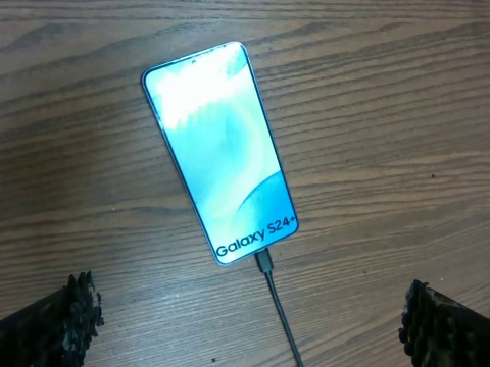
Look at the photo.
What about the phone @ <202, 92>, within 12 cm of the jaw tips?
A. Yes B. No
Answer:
B.
